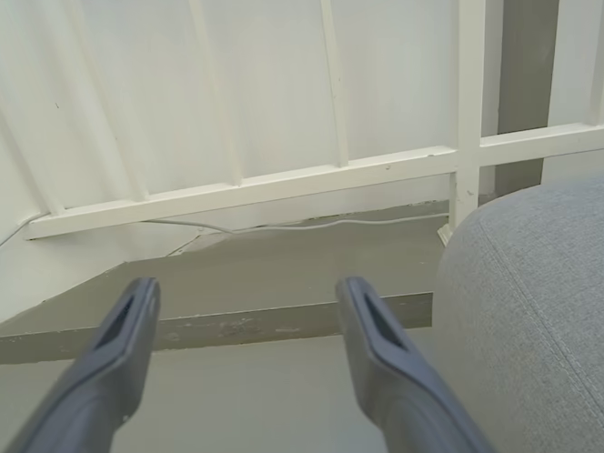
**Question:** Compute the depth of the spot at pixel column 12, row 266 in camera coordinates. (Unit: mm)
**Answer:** 861

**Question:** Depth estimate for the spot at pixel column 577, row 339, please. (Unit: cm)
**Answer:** 31.3

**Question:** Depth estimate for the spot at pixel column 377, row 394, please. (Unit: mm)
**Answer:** 86

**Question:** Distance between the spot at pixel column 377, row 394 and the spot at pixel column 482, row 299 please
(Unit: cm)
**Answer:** 35.4

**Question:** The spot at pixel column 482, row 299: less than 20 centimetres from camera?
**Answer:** No

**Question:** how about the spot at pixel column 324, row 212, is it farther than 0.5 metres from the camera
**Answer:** Yes

